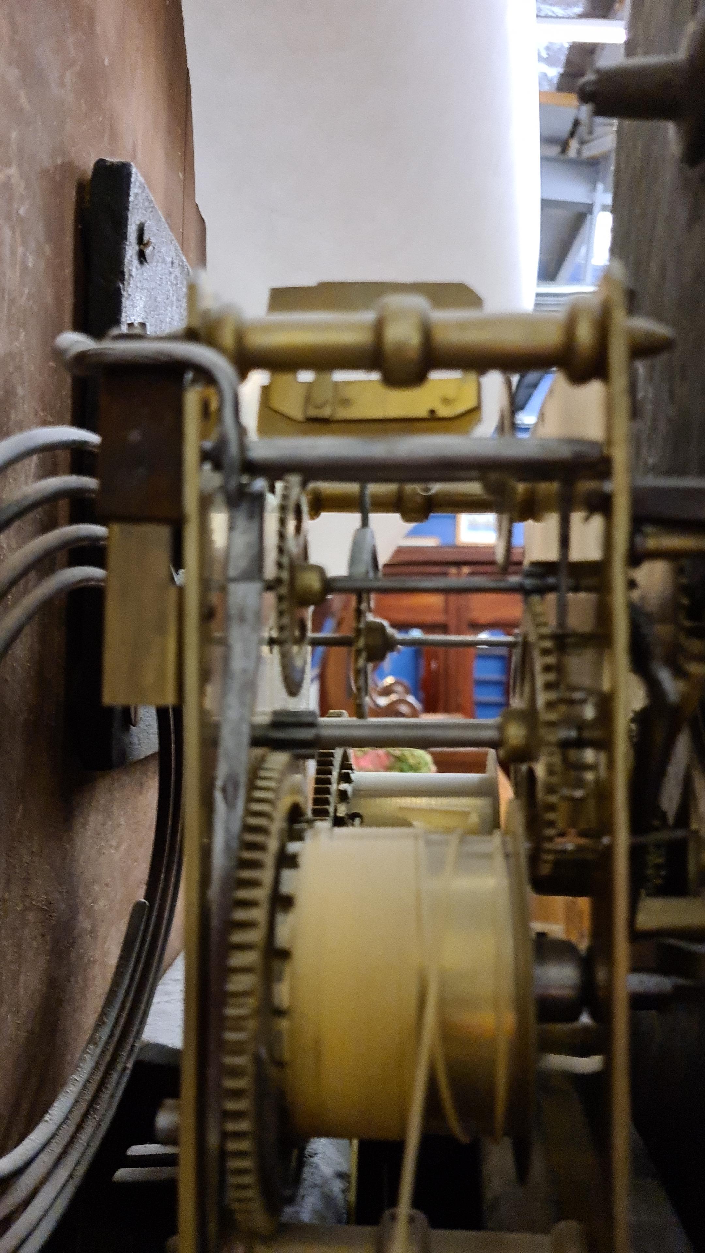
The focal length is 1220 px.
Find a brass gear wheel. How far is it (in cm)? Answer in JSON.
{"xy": [252, 1009], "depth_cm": 17.3}
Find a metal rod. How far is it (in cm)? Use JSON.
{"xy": [432, 342], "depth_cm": 17.8}
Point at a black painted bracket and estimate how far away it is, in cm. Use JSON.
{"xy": [112, 305], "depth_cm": 24.3}
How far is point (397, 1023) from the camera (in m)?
0.182
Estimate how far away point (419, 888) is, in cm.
18.7
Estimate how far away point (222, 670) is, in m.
0.186
